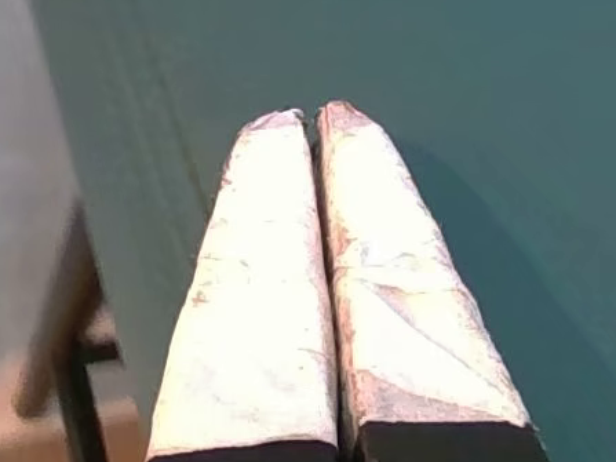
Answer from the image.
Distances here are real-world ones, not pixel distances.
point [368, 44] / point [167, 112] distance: 2.1 inches
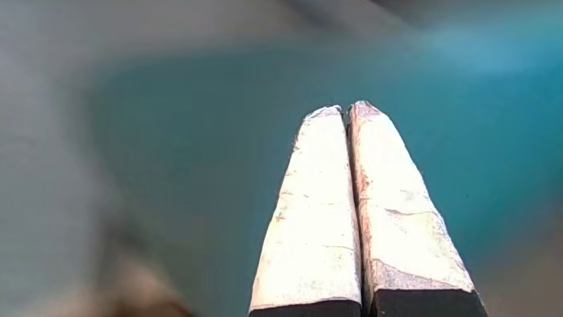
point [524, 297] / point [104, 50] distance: 60.9 inches
